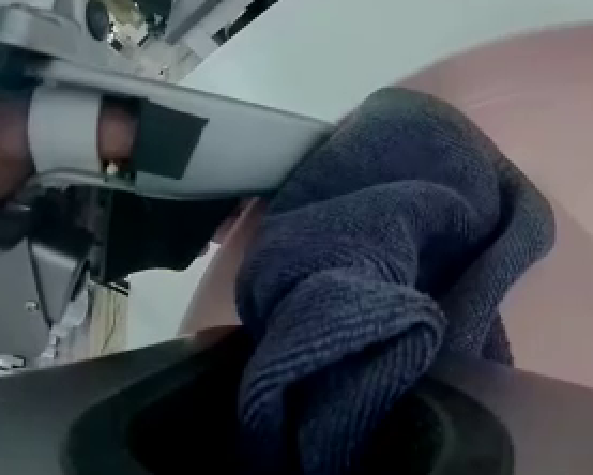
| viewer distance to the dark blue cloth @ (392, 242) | 8.9cm |
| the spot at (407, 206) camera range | 9.4cm |
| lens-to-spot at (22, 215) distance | 9.3cm |
